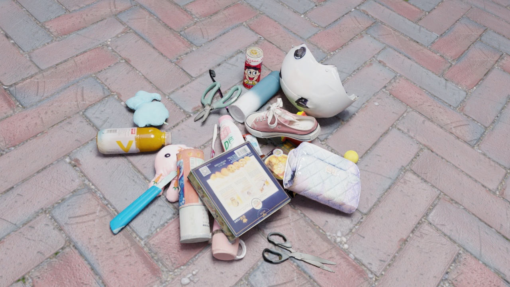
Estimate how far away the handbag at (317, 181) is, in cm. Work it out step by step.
Edges: (286, 161), (360, 191)
Actual span across the line of sight ≈ 20.0 cm
Span in pixels = √((360 − 286)² + (191 − 161)²) = 80 px
Focal length ≈ 370 px
Depth = focal length × actual span / span in pixels = 370 × 20.0 / 80 = 92.5 cm
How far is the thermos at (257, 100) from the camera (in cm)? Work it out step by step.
Edges: (230, 115), (279, 72)
Actual span across the line of sight ≈ 19.9 cm
Span in pixels = √((279 − 230)² + (115 − 72)²) = 65 px
Depth = focal length × actual span / span in pixels = 370 × 19.9 / 65 = 113.3 cm
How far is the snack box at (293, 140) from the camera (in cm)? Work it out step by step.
Edges: (303, 111), (284, 142)
Actual span across the line of sight ≈ 10.5 cm
Span in pixels = √((303 − 284)² + (142 − 111)²) = 36 px
Depth = focal length × actual span / span in pixels = 370 × 10.5 / 36 = 107.9 cm
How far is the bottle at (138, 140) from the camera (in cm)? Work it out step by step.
Edges: (96, 141), (171, 138)
Actual span across the line of sight ≈ 20.0 cm
Span in pixels = √((171 − 96)² + (141 − 138)²) = 75 px
Depth = focal length × actual span / span in pixels = 370 × 20.0 / 75 = 98.7 cm
